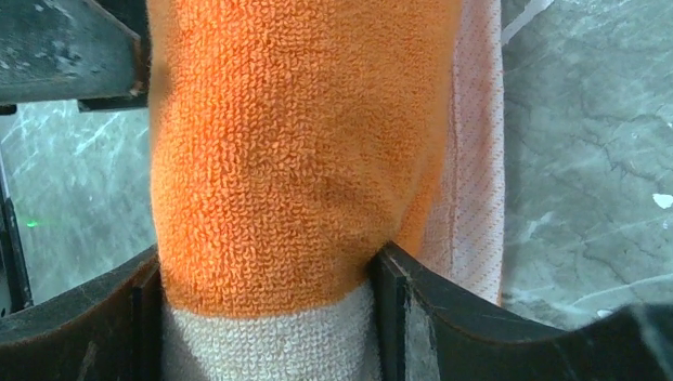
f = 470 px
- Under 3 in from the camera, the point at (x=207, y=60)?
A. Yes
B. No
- B. No
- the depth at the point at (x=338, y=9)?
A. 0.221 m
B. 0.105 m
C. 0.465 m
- B. 0.105 m
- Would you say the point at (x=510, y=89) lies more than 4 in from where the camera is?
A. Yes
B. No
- A. Yes
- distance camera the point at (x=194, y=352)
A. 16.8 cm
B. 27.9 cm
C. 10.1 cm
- C. 10.1 cm
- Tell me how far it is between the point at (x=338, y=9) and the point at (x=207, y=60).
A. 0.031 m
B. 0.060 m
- A. 0.031 m
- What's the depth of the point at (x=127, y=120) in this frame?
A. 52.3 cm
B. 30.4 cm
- B. 30.4 cm
